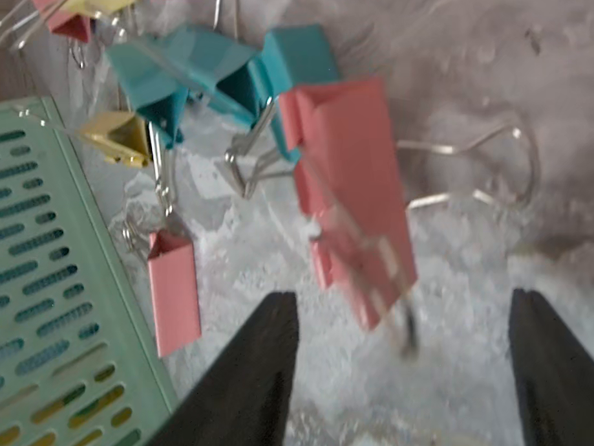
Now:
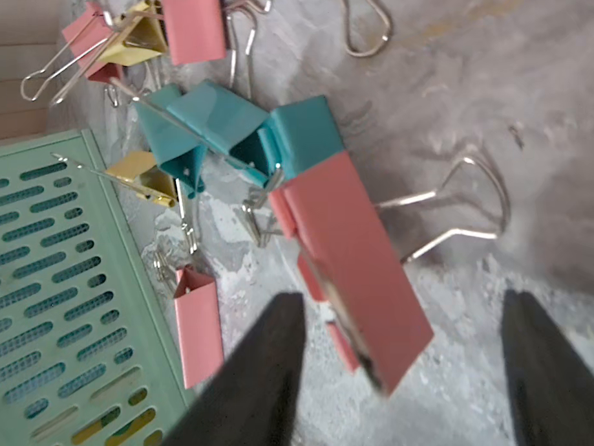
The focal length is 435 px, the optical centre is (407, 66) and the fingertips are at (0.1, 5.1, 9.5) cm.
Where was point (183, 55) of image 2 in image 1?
out of view
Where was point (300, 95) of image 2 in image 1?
[293, 23]
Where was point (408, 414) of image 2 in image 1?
[405, 356]
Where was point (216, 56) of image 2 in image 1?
out of view
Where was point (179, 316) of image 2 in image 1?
[152, 281]
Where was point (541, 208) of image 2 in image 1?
[558, 114]
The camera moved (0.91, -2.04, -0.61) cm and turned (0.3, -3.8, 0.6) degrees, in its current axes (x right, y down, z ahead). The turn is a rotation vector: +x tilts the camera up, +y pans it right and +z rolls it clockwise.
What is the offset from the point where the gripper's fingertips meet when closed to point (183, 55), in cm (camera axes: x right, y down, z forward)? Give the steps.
In image 1: out of view, so can't triangulate
Estimated depth ≈ 17.0 cm
Right of the camera = (x - centre x) * depth / focal length = (183 - 407) * 17.0 / 435 = -8.8 cm
Down from the camera = (y - centre y) * depth / focal length = (55 - 66) * 17.0 / 435 = -0.4 cm
Offset = (right, down, depth) - fingertips = (-8.8, -0.4, 17.0) - (0.1, 5.1, 9.5) = (-8.9, -5.5, 7.5) cm
Is that point where the fingertips would close? no
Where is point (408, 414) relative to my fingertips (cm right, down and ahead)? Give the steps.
In image 1: (405, 356)
Lens distortion: small, but non-square pixels can throw off triangulation
Estimated depth ≈ 14.4 cm
Right of the camera ≈ 0.1 cm
Down from the camera ≈ 10.8 cm
Offset = (right, down, depth) - fingertips = (0.1, 10.8, 14.4) - (0.1, 5.1, 9.5) = (0.0, 5.7, 4.9) cm
Is that point where the fingertips would close? no
